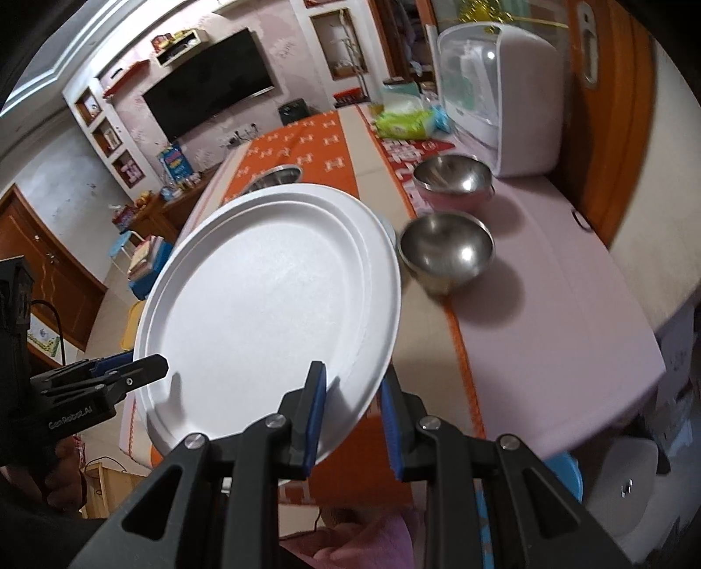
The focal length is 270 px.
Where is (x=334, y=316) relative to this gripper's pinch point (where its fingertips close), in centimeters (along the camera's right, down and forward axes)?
(-1.0, -2.9, 1.5)

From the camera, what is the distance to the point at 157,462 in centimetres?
26.0

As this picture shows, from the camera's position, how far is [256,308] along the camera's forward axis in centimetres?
16.6

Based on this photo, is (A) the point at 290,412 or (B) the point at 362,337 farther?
(B) the point at 362,337

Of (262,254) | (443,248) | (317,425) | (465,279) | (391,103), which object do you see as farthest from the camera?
(391,103)

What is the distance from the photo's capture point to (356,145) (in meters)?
0.592

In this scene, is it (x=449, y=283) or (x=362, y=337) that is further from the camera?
(x=449, y=283)

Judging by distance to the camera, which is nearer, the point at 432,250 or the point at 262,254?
the point at 262,254

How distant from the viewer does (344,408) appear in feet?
0.339

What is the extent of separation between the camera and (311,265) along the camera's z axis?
0.164 m

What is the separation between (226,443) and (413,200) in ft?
1.407

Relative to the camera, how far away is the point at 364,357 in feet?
0.364

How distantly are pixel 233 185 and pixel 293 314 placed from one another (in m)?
0.676

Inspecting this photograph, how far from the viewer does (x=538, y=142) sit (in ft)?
0.997

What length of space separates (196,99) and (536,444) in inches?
103.29

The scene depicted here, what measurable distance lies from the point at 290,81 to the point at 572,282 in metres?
2.266

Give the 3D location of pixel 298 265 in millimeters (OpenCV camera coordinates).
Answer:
(-34, -23, 168)

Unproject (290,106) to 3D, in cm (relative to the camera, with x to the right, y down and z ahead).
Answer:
(-45.9, -146.7, 158.1)

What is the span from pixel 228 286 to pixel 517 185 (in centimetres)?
47.5

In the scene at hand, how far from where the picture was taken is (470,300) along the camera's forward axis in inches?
11.37

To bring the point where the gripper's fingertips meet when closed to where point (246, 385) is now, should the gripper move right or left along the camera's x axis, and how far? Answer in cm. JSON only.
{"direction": "left", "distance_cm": 6.4}

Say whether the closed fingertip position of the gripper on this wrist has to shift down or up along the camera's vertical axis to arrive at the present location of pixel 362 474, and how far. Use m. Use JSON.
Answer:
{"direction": "down", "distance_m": 0.125}

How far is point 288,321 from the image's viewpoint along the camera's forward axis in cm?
15.4

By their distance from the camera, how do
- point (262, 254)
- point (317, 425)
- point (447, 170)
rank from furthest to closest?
point (447, 170) → point (262, 254) → point (317, 425)

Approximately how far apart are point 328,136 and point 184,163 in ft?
6.783

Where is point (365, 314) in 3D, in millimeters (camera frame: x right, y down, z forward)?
(6, 6, 122)

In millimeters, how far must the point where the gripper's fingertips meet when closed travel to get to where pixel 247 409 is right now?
67
